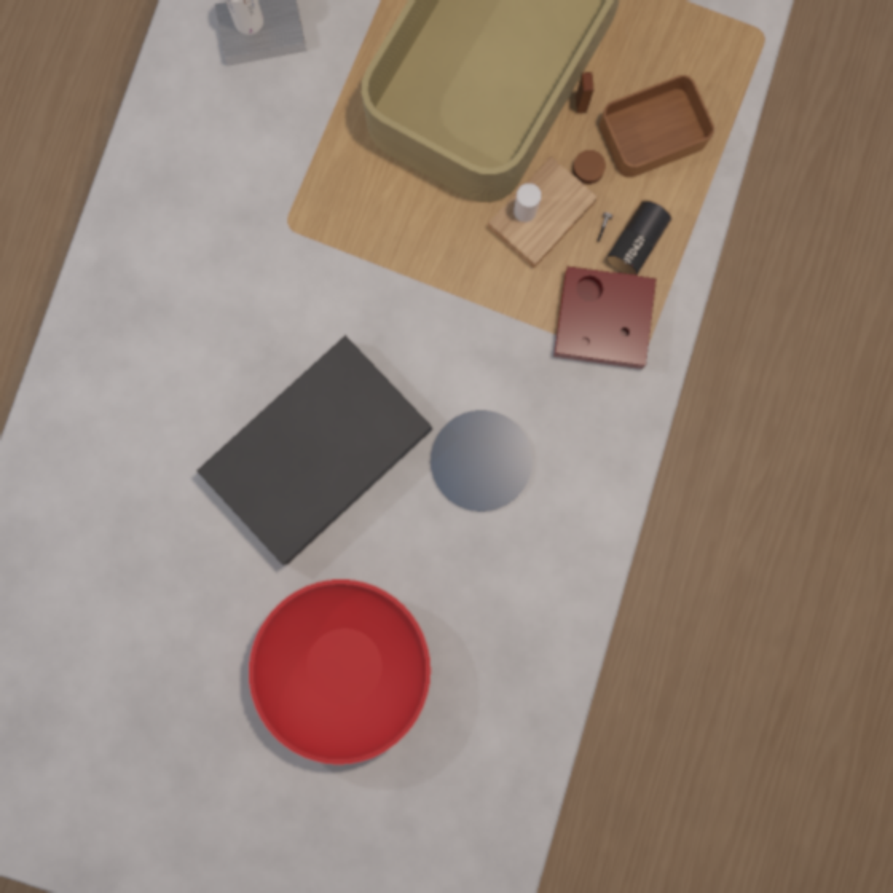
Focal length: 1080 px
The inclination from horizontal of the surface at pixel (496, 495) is 0°.
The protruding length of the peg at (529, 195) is 42mm.
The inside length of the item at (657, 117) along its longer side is 86mm.
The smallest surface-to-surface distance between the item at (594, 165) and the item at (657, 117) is 10mm.
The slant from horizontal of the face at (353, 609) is 34°.
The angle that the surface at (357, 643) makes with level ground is 0°.
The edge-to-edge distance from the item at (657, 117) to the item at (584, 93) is 14mm.
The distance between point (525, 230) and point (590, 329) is 109mm.
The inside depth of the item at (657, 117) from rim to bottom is 26mm.
